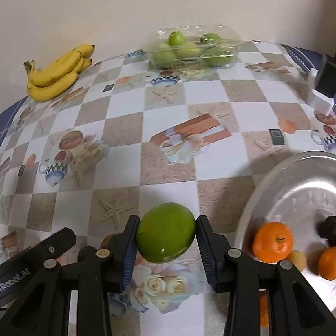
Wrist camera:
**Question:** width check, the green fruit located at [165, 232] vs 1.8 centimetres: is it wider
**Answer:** Yes.

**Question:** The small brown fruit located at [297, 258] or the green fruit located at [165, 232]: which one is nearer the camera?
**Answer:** green fruit

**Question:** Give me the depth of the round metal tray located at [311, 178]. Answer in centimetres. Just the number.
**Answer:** 16

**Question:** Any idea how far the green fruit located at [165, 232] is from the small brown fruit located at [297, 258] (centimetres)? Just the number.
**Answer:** 14

